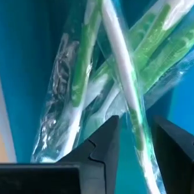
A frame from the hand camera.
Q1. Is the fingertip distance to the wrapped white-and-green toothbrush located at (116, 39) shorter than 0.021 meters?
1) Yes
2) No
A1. 2) No

